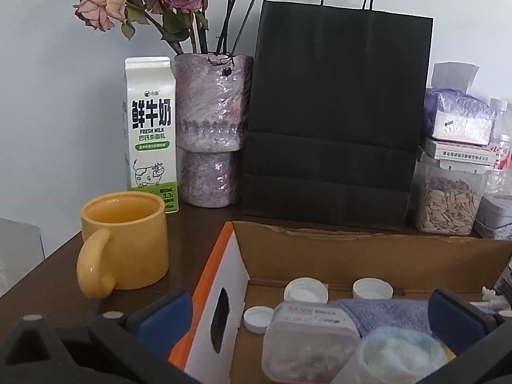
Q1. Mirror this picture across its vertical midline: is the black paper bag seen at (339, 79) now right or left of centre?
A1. left

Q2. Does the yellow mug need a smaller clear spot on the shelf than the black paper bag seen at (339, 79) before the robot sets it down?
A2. yes

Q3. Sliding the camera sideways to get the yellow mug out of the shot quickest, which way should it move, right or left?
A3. right

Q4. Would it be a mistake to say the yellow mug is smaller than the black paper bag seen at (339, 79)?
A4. no

